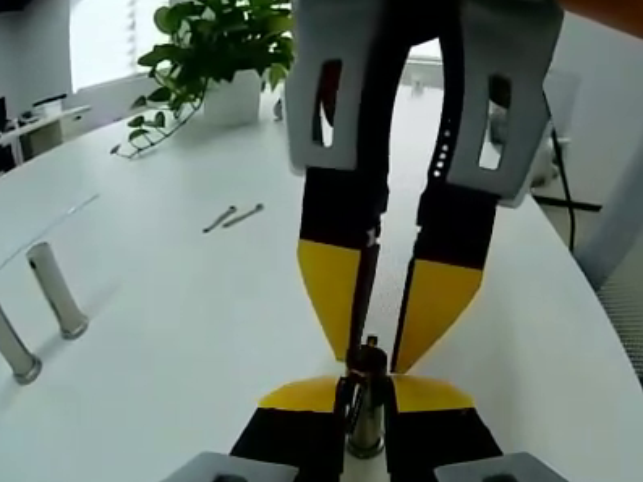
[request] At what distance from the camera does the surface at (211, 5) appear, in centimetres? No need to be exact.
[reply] Roughly 60 cm.
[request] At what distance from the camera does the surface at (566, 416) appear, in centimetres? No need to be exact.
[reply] Somewhere near 12 cm.
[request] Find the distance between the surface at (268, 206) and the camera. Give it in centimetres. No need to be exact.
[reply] Roughly 35 cm.
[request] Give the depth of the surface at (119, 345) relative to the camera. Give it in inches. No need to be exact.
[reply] Approximately 7 in.
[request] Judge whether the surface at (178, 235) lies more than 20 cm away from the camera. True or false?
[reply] true
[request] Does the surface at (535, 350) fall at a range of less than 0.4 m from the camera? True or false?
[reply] true
